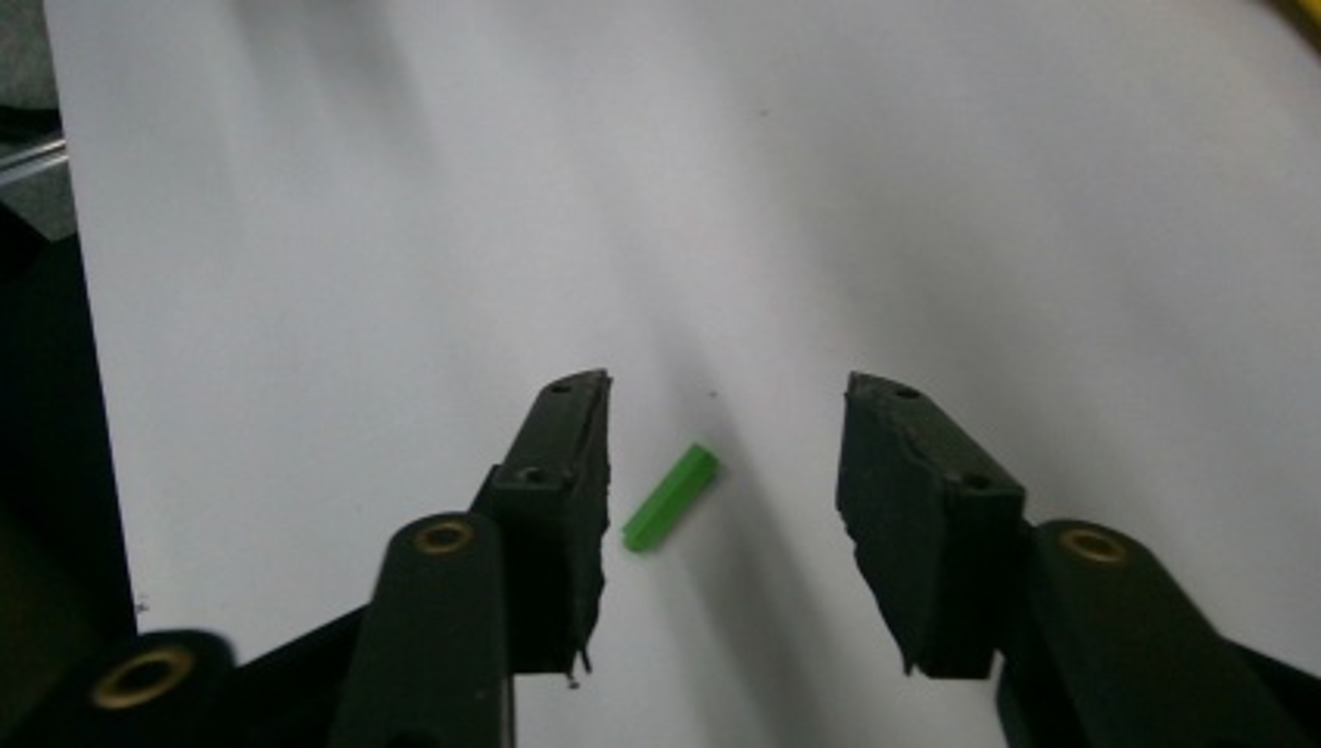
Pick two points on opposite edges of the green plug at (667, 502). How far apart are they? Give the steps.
Actual size ~ 2.5 cm
Opposite edges: (630, 549), (708, 452)
Size in pixels = sqrt((708 - 630)**2 + (549 - 452)**2) = 124 px
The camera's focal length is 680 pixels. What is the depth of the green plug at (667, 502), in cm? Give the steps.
Distance from the camera = focal length * actual size / size in pixels = 680 * 2.5 / 124 = 13.7 cm
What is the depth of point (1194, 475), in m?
0.133
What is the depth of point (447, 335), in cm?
15.5
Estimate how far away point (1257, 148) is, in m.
0.153
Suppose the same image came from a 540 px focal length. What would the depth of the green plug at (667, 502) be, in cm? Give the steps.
Distance from the camera = focal length * actual size / size in pixels = 540 * 2.5 / 124 = 10.9 cm
